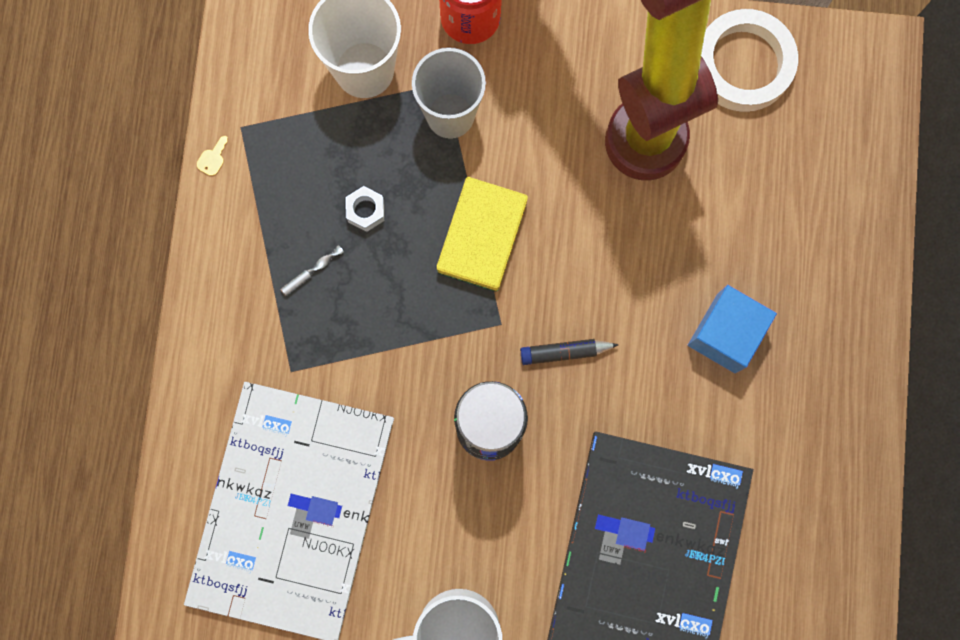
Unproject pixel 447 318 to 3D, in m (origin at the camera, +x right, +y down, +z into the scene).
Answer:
(-0.034, -0.002, 1.278)

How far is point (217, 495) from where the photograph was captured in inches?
48.61

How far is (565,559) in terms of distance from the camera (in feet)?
4.050

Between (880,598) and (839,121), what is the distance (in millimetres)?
508

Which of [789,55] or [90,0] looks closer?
[789,55]

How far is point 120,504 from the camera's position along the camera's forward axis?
1.922 m

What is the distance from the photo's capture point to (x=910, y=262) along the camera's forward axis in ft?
4.235

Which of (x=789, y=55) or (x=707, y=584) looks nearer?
(x=707, y=584)

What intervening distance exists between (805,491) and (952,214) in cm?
31.6

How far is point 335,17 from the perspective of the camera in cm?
125.3

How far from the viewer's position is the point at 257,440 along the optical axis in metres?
1.244

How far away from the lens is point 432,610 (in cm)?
122.8

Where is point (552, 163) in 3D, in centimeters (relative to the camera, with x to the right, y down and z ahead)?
(7.8, -16.9, 130.6)

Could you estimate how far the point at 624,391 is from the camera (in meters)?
1.268

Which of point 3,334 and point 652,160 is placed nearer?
point 652,160

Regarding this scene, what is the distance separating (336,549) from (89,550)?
841 mm

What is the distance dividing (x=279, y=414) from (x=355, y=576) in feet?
0.602
